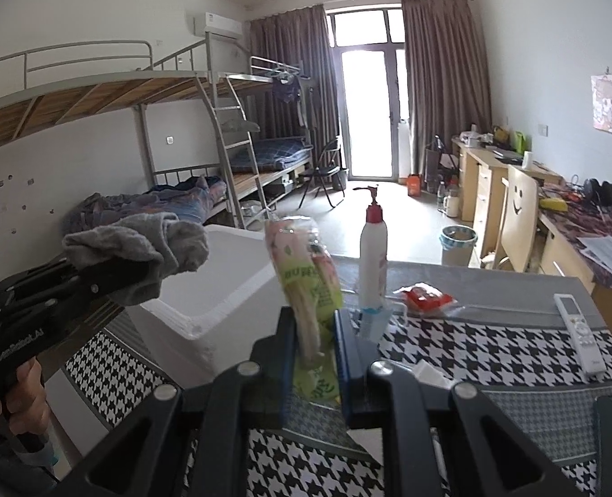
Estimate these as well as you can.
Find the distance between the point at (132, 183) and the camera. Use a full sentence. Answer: The depth of the point at (132, 183) is 88.2in.
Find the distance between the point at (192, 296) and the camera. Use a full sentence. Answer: The depth of the point at (192, 296) is 14.2in.
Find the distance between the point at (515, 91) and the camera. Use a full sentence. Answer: The depth of the point at (515, 91) is 69.1in.
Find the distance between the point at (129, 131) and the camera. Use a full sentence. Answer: The depth of the point at (129, 131) is 81.7in.
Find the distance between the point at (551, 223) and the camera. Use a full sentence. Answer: The depth of the point at (551, 223) is 24.8in.
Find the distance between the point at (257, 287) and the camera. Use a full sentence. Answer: The depth of the point at (257, 287) is 9.4in.
